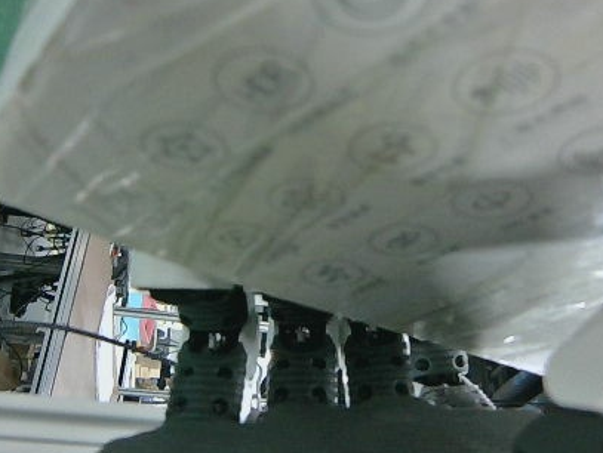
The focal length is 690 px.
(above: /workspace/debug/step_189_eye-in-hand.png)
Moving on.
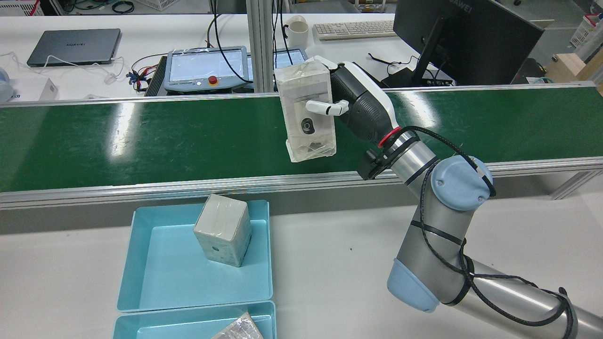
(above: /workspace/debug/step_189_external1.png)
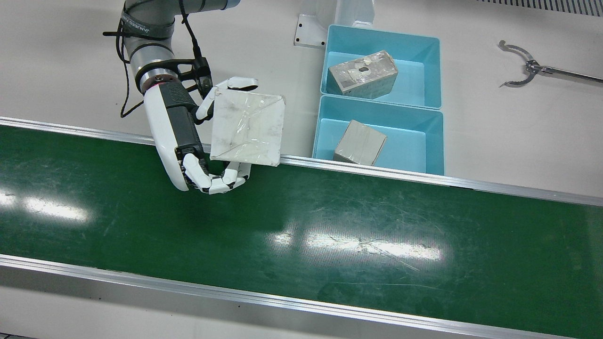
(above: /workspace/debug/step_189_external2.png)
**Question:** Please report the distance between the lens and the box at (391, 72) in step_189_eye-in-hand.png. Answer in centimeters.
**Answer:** 7.1

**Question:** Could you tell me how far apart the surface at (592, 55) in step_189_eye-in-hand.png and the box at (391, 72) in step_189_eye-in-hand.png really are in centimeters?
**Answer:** 2.0

